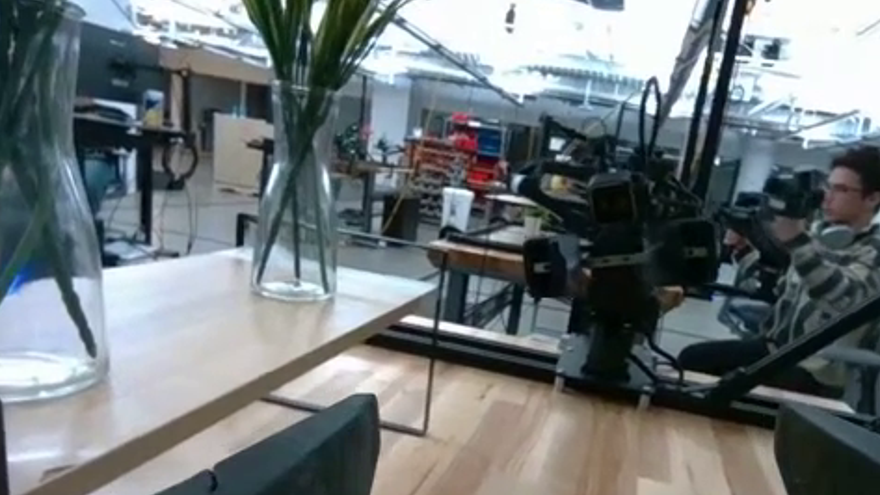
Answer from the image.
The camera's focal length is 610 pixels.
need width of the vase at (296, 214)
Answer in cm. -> 4.5cm.
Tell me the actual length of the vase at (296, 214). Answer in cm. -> 14.2cm.
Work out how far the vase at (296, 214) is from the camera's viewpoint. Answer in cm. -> 41.4cm.
